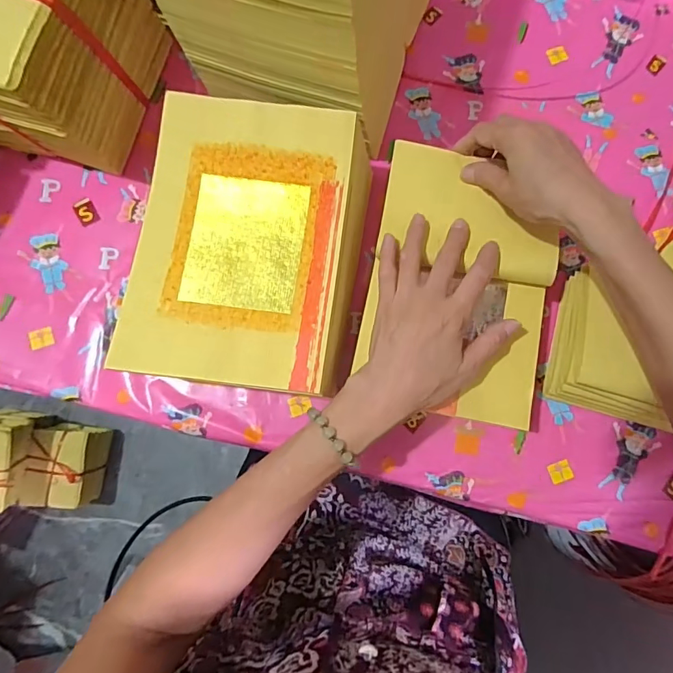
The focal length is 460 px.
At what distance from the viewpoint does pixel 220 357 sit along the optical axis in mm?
361

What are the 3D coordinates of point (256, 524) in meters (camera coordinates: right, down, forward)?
(-0.052, 0.127, 0.328)

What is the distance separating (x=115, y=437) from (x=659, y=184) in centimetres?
122.8

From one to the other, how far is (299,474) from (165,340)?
0.142 meters

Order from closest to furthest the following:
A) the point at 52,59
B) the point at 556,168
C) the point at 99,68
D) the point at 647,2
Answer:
1. the point at 556,168
2. the point at 52,59
3. the point at 99,68
4. the point at 647,2

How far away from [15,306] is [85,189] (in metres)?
0.128

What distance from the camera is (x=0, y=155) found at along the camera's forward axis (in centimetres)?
48.3

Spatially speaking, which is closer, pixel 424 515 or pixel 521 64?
pixel 521 64

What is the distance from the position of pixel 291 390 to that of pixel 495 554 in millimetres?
379

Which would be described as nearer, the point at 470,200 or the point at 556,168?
the point at 556,168

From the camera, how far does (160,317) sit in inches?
14.52

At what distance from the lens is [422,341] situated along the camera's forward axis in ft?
1.122

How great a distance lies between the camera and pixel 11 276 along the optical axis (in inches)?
18.44

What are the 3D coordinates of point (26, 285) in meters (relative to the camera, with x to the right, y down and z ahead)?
(-0.288, -0.050, 0.467)

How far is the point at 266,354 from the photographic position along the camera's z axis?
0.361m

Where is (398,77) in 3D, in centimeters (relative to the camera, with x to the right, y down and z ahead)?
(6.6, -27.2, 46.3)

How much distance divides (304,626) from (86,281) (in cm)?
35.8

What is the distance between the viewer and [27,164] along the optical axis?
1.578 feet

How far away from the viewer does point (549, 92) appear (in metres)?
0.461

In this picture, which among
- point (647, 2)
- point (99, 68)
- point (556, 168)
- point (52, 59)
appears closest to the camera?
point (556, 168)

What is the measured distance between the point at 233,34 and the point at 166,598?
406 millimetres

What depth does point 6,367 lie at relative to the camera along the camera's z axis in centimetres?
46.3

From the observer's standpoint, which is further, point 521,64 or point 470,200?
point 521,64
